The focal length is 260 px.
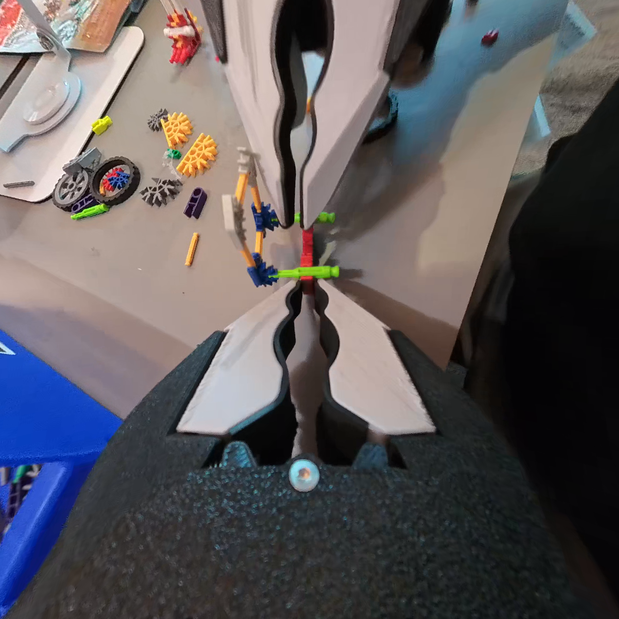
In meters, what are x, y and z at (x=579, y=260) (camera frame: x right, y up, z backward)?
(0.117, 0.021, -0.113)

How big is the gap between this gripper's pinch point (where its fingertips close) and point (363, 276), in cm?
3.2

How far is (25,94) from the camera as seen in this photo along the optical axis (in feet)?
1.022

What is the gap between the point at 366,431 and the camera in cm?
6.5

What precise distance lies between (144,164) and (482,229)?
0.270 metres

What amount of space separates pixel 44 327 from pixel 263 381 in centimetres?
24.0

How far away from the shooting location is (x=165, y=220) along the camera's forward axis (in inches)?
8.12

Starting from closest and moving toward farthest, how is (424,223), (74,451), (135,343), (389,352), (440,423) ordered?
(440,423) → (389,352) → (74,451) → (424,223) → (135,343)

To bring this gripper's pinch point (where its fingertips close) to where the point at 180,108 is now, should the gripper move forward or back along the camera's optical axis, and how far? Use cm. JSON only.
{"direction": "forward", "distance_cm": 8.7}

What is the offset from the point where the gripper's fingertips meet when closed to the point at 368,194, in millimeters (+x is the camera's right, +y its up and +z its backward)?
(38, 59, -16)

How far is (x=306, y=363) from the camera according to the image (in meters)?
0.149

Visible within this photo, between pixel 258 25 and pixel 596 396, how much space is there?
0.677 ft

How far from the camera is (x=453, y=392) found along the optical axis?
0.072 metres

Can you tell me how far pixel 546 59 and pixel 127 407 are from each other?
345 millimetres

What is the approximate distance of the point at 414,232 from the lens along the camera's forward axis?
15.3cm

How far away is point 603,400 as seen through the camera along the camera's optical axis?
117 millimetres

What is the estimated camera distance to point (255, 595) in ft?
0.124

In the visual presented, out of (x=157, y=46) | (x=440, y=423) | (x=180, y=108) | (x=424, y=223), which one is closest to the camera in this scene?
(x=440, y=423)

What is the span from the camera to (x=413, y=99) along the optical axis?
0.178 m

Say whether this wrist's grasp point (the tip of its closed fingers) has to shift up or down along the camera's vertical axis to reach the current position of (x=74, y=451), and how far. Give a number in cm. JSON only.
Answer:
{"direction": "down", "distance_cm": 7.7}

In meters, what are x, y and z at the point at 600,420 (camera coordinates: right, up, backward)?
(0.135, -0.052, -0.121)

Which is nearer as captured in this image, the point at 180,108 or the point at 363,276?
the point at 363,276

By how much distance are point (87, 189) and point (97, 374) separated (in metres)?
0.169

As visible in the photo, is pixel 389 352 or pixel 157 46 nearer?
pixel 389 352

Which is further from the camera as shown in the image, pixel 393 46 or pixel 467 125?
pixel 467 125

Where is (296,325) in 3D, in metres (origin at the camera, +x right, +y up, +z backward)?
(-0.008, -0.010, -0.156)

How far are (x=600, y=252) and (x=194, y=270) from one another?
215mm
